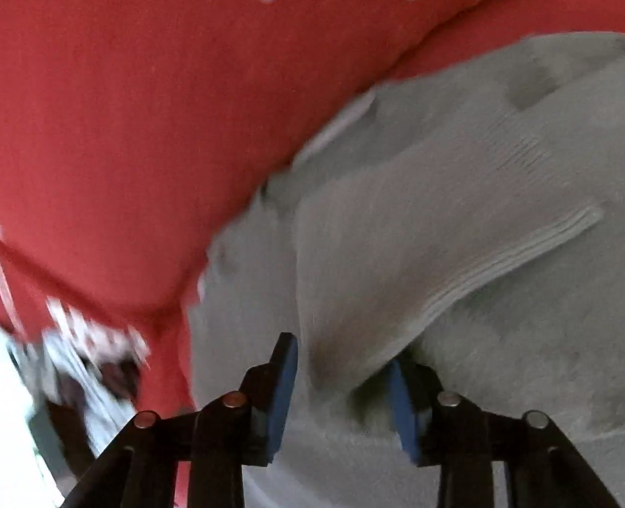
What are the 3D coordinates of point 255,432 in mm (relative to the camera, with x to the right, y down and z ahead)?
(-15, 44, 65)

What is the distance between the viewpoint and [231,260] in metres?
0.292

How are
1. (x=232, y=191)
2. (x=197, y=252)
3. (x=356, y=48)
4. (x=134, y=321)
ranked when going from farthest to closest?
(x=134, y=321) > (x=197, y=252) > (x=232, y=191) > (x=356, y=48)

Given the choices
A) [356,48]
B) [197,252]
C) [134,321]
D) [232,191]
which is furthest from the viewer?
[134,321]

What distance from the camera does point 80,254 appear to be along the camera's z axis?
24.9 cm

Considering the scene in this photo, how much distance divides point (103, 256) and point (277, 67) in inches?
9.89

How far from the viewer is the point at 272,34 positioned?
0.408 ft

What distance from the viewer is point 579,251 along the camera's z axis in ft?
0.278

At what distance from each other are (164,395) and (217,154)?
56.0 centimetres

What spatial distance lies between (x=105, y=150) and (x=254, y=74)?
0.112 m

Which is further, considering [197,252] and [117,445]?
[197,252]

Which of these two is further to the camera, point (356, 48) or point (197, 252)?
point (197, 252)

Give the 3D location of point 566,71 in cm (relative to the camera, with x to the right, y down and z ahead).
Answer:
(12.6, -9.6, 9.2)

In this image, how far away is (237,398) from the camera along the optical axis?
73 millimetres

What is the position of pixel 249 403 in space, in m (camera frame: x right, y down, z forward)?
(-0.017, 0.039, 0.072)

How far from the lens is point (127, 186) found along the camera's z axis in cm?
19.4

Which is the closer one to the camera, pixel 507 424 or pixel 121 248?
pixel 507 424

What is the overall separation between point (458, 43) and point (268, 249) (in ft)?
0.687

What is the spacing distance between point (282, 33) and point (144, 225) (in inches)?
7.67

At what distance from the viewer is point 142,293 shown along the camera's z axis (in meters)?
0.368

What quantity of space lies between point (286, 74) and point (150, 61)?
0.078m

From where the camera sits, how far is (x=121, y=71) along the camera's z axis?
0.122 meters

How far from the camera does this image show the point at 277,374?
88 millimetres
